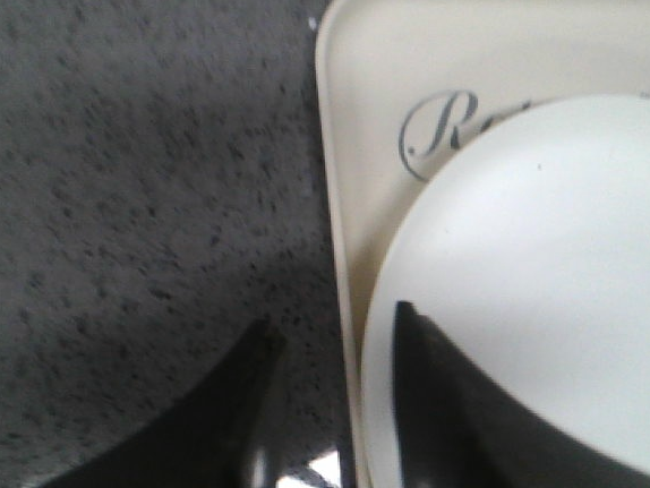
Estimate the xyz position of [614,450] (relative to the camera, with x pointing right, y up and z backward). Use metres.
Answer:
(0.097, -0.069, -0.187)

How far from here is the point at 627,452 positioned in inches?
7.40

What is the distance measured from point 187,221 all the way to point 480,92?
0.109 meters

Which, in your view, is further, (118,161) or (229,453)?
(118,161)

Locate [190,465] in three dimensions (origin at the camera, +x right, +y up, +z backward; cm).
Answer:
(-1.6, -2.6, -6.8)

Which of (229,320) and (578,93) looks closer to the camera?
(229,320)

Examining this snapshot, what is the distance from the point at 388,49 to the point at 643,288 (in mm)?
123

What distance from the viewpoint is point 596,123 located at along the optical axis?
7.52 inches

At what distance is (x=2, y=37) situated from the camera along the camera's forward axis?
17.0 centimetres

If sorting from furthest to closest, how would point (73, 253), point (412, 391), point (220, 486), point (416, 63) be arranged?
point (416, 63), point (73, 253), point (412, 391), point (220, 486)

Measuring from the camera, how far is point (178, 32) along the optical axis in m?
0.180

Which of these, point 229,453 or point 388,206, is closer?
point 229,453

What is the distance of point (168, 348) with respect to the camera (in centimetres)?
16.9

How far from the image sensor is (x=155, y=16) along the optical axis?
17.9 cm

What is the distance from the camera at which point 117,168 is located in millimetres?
172

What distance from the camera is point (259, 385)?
93mm

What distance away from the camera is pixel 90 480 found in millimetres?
66

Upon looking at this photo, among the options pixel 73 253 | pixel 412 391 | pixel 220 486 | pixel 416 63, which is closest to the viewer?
pixel 220 486

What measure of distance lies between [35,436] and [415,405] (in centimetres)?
11.3

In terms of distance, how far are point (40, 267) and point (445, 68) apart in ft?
0.475

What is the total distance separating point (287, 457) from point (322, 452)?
0.011 meters

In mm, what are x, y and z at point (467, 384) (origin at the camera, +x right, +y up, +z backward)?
(23, -23, -91)

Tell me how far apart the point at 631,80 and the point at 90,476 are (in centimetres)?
21.5
